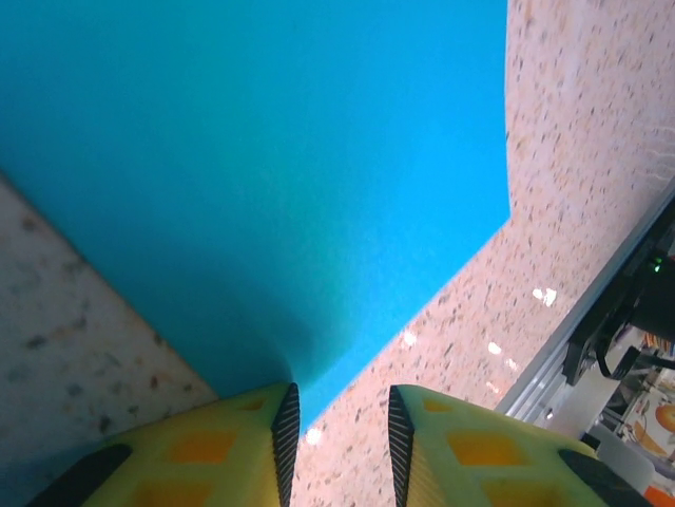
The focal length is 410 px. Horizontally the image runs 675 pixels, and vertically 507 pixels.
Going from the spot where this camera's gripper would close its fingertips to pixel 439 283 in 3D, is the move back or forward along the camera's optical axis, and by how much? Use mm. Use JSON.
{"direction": "forward", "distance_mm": 30}

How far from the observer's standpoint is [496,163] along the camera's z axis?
0.117 metres

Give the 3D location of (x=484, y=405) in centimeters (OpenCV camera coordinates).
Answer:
(7.5, 7.8, 20.9)

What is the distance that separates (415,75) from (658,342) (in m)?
0.375

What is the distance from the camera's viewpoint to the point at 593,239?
8.91 inches

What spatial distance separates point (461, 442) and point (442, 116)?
0.067 m

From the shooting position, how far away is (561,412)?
40.0 cm

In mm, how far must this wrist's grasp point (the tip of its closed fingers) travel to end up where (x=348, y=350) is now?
15

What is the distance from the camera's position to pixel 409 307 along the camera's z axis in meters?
0.117

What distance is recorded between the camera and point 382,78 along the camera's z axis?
0.076 m

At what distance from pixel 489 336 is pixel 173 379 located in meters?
0.138

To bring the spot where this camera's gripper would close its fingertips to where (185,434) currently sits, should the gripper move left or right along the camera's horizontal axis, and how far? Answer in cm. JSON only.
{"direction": "left", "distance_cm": 2.6}

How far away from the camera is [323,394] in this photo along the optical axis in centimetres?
10.4

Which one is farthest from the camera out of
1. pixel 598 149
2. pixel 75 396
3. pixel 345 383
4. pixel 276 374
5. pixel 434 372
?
pixel 598 149

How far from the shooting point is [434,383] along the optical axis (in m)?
0.151

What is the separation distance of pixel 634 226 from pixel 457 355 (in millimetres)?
226

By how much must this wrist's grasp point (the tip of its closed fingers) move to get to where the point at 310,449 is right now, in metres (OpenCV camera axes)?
(-0.008, 0.019, 0.017)

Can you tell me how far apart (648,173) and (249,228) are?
285mm

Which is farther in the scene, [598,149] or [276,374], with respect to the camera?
[598,149]

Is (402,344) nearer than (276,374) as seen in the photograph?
No

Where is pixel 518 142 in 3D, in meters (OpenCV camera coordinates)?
(0.054, -0.033, 0.121)

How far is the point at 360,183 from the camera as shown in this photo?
83 mm

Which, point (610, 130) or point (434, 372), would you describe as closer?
point (434, 372)

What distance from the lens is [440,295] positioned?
12.6 centimetres

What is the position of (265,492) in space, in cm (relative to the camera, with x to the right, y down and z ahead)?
(-1.1, 3.5, 6.0)

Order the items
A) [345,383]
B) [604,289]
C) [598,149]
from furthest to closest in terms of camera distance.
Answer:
[604,289] → [598,149] → [345,383]

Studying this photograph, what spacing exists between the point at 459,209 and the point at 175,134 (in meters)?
0.081
